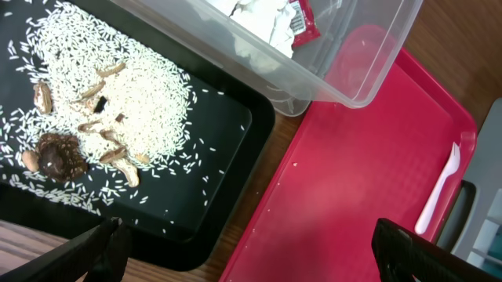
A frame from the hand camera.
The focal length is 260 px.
### Which is the shorter reach from the fingertips, the white plastic fork or the red snack wrapper?
the red snack wrapper

